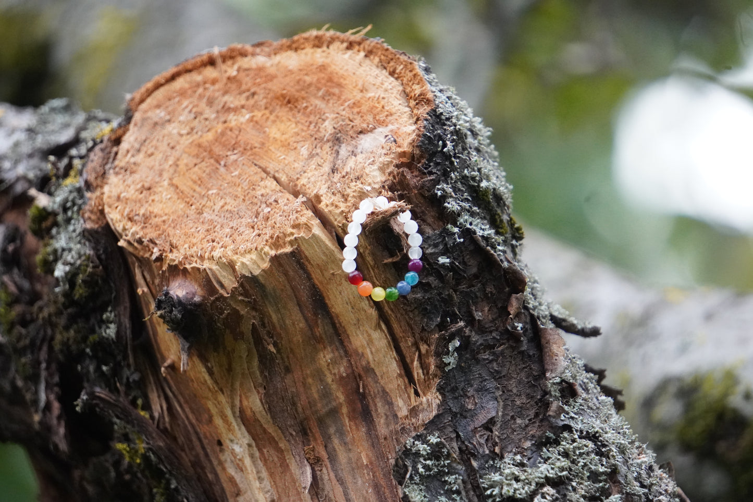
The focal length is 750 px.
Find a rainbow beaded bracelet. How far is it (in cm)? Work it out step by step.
Location: (354, 253)
Edge pixels: (371, 198), (391, 301)
Size in pixels = sqrt((391 - 371)^2 + (301 - 198)^2) = 105 px
True size ≈ 6.6 cm
Distance = focal length * true size / size in pixels = 750 * 6.6 / 105 = 47.1 cm
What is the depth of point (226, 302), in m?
0.493
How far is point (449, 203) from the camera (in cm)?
48.2
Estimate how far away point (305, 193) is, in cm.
50.5
